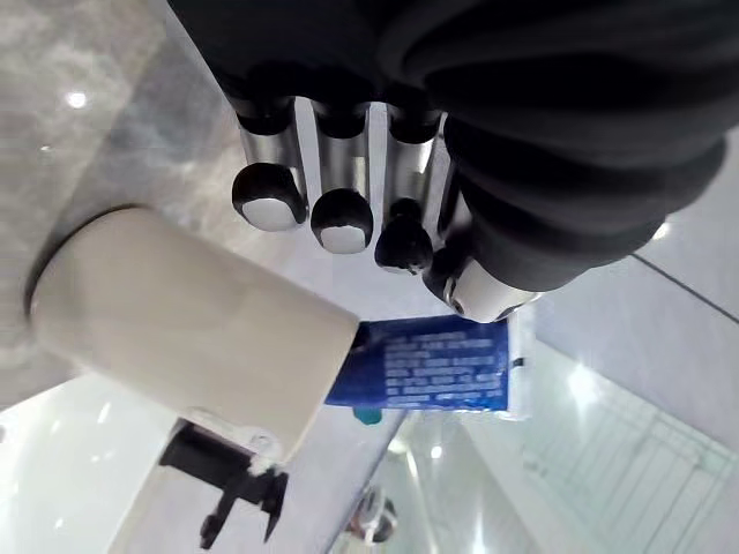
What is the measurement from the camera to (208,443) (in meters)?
0.468

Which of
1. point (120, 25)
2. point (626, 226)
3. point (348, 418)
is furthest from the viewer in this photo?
point (348, 418)

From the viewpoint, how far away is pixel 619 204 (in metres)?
0.055

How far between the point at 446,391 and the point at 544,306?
0.484m

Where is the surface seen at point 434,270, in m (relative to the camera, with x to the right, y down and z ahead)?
(0.018, -0.005, 0.117)

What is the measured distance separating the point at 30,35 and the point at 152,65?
0.146ft

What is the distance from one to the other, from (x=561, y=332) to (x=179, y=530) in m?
0.685

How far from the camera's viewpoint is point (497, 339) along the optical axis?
0.440ft

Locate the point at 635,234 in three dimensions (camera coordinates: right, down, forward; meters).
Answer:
(0.045, -0.009, 0.061)

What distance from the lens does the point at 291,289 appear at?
143 millimetres

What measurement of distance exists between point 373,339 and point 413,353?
0.058 ft

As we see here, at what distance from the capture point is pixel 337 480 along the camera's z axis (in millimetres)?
566

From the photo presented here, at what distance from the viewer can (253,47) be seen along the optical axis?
0.074 metres

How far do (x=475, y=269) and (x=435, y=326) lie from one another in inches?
2.07

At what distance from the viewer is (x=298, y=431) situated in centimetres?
12.9

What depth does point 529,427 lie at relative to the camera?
1.877ft

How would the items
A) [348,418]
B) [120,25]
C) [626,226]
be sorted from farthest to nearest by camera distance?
[348,418] > [120,25] > [626,226]

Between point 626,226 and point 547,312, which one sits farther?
point 547,312

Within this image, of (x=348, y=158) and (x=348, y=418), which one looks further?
(x=348, y=418)

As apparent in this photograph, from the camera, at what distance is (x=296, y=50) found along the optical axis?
0.073m

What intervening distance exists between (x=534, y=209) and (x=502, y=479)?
639mm

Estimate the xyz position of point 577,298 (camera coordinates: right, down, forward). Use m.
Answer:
(0.319, 0.019, 0.563)

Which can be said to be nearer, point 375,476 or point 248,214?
point 248,214
